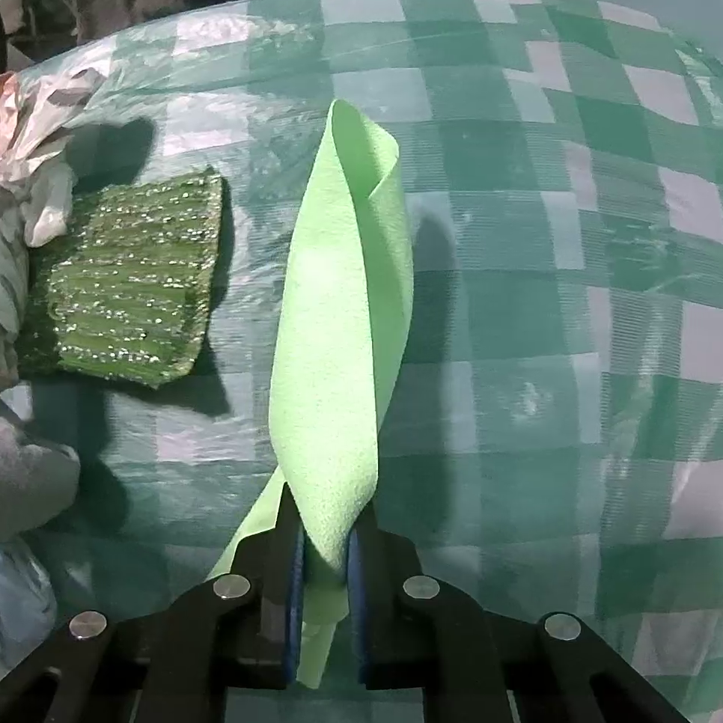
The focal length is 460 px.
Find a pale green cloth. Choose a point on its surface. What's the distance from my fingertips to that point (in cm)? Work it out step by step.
Where the fingertips would meet: at (326, 512), depth: about 12.9 cm
Pale green cloth: at (348, 278), depth: about 10.3 cm
Ahead = object depth - fingertip depth = 10.3 - 12.9 = -2.6 cm
Right of the fingertips: about 0.5 cm
Down from the fingertips: about -6.1 cm
Distance = sqrt(ahead^2 + right^2 + down^2) = sqrt((-2.6)^2 + 0.5^2 + (-6.1)^2) = 6.6 cm
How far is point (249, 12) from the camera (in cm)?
16.5
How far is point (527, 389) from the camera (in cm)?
14.0
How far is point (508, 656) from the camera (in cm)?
6.3
